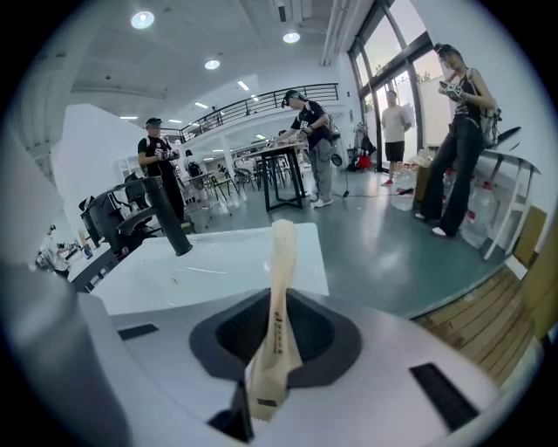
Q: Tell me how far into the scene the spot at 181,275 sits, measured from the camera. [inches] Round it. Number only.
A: 9
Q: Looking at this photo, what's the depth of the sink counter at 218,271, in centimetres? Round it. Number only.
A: 21
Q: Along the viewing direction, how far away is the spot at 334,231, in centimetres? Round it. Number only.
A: 112
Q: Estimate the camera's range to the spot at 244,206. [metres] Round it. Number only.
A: 2.14
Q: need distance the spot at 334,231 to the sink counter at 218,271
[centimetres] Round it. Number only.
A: 108
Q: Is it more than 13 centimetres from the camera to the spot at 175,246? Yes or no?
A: yes
